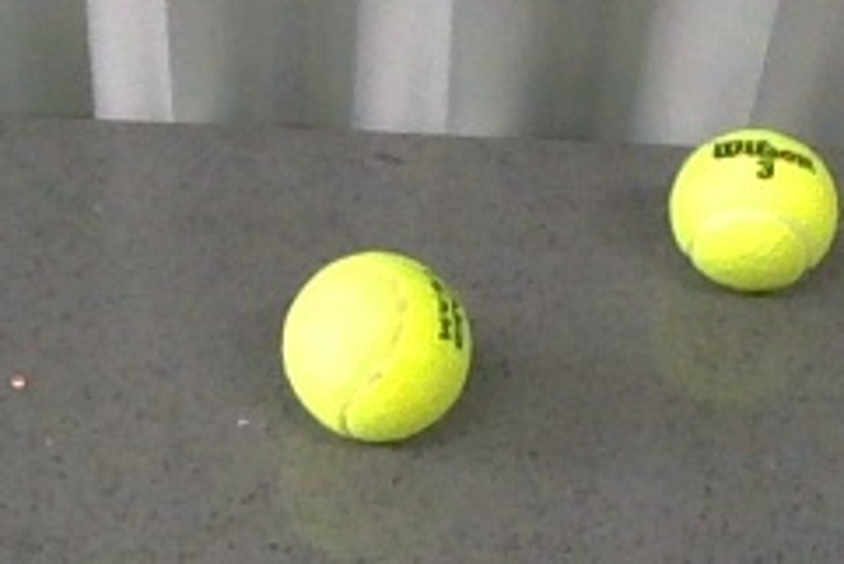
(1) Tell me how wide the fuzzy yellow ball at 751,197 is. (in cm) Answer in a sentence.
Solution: The width across the fuzzy yellow ball at 751,197 works out to 6.8 cm.
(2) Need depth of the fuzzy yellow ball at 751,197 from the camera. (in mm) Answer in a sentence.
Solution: The camera is separated from the fuzzy yellow ball at 751,197 by 574 mm.
